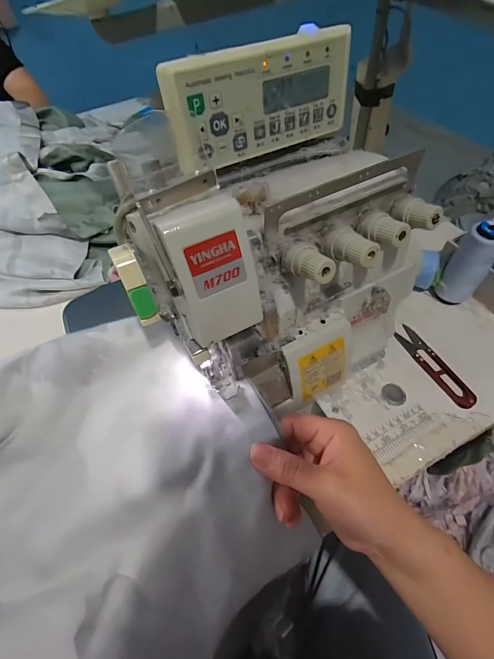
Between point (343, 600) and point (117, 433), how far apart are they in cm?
41.9

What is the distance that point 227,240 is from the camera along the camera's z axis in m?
0.183

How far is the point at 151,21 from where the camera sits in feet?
1.065

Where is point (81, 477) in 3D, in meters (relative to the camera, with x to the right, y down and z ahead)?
(-0.121, 0.108, 0.237)

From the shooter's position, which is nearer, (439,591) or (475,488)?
(439,591)

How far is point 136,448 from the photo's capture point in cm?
23.5

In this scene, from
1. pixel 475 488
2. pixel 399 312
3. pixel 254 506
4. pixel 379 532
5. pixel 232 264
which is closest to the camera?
pixel 232 264

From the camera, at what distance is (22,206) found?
49.2cm

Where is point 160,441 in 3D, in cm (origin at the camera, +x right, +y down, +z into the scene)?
(-6.4, 8.2, 23.8)

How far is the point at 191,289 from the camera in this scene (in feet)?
0.614

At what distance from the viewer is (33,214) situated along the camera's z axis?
490 millimetres

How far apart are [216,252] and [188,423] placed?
132 millimetres

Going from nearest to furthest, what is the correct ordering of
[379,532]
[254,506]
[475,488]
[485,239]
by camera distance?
[379,532] < [254,506] < [485,239] < [475,488]

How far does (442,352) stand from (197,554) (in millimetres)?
346

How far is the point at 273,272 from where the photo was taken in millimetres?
234

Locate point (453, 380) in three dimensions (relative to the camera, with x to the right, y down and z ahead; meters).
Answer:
(0.238, 0.059, 0.372)

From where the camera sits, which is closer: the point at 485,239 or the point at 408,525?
the point at 408,525

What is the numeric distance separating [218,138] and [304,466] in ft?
0.805

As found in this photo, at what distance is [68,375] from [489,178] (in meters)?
2.060

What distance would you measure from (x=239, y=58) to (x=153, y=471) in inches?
11.36

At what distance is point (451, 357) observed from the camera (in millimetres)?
390

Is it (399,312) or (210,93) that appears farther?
(399,312)

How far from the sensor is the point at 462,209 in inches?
61.67
